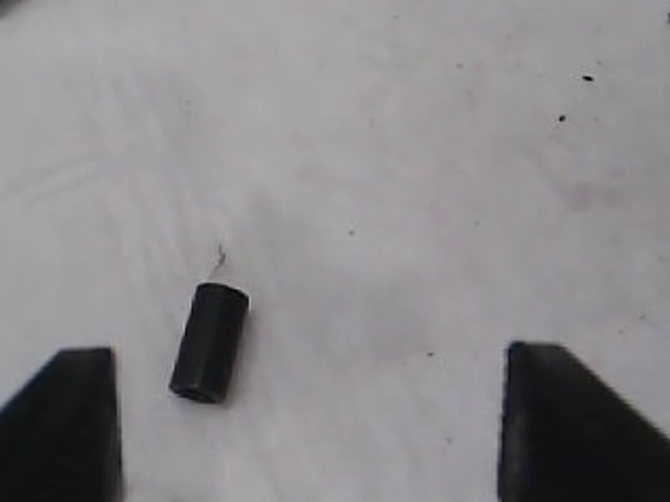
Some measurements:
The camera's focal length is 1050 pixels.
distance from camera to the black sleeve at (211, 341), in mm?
321 mm
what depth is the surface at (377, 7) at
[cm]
39.3 cm
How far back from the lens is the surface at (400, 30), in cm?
39.1 cm
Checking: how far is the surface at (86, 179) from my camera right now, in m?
0.346 m
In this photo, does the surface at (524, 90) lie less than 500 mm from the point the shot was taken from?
Yes
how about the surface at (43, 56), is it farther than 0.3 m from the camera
Yes
